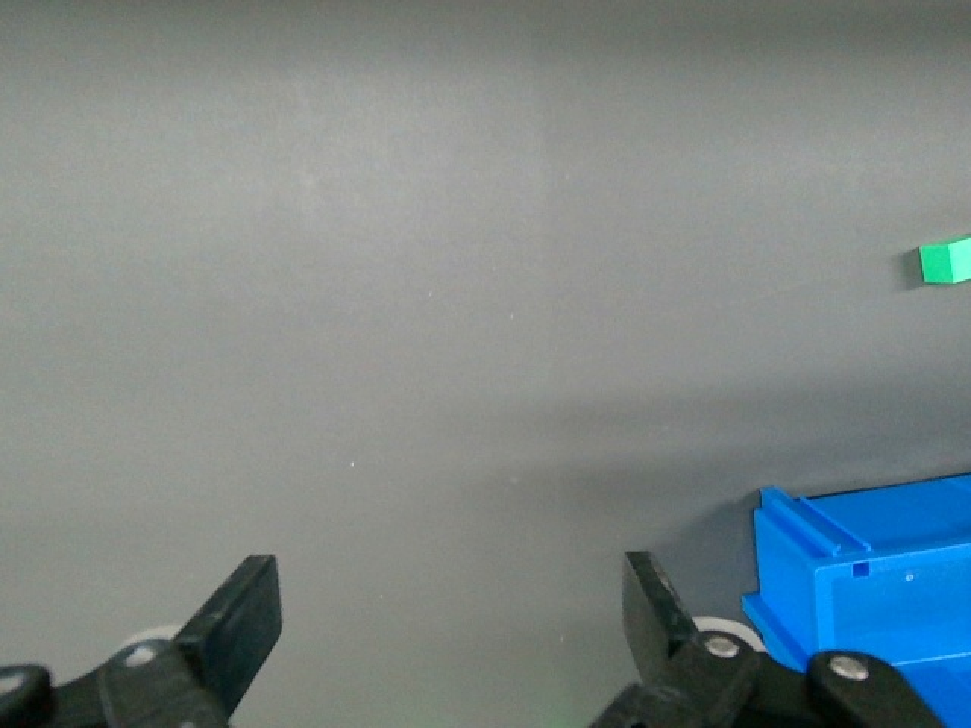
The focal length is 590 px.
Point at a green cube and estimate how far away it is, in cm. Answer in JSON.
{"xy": [945, 261], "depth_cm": 52.5}
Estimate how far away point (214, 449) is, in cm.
57.5
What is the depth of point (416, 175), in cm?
53.1
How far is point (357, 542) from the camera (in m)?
0.59
